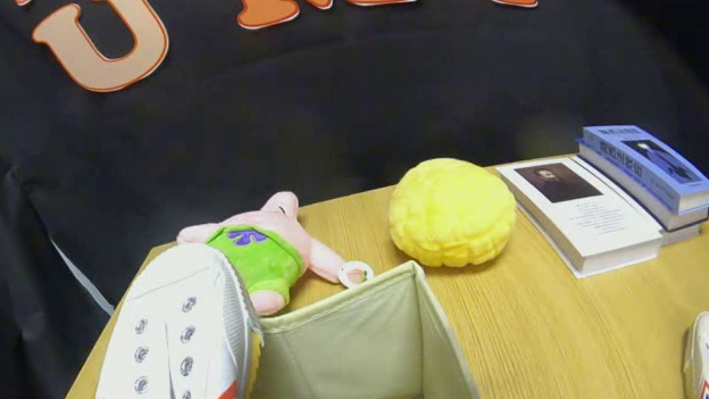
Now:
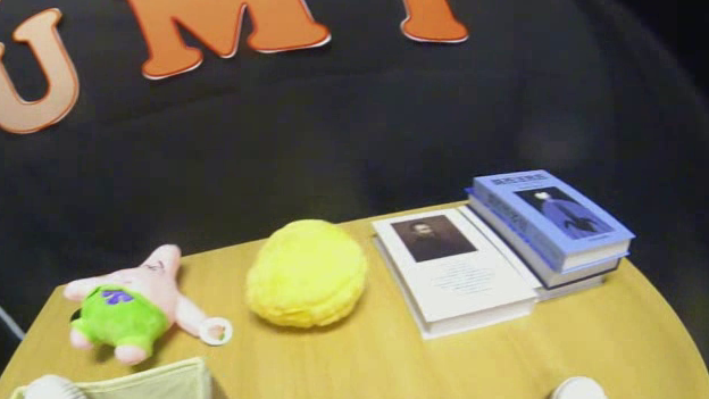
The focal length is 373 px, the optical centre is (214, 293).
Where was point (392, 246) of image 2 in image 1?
[524, 188]
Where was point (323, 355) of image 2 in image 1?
[481, 294]
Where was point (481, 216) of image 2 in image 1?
[593, 164]
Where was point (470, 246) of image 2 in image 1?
[595, 190]
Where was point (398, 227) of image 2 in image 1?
[522, 173]
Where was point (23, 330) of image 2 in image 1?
[112, 302]
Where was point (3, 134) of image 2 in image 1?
[87, 94]
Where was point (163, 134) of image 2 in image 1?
[265, 84]
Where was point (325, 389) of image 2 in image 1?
[495, 330]
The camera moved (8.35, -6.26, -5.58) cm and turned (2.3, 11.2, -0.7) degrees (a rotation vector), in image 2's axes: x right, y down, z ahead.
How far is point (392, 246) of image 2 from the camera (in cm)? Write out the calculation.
Match in image 1: (524, 188)
Lens distortion: too large to triangulate
Depth by eye ≈ 49.8 cm
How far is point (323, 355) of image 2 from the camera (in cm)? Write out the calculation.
Match in image 1: (481, 294)
Lens distortion: too large to triangulate
Depth by eye ≈ 41.3 cm
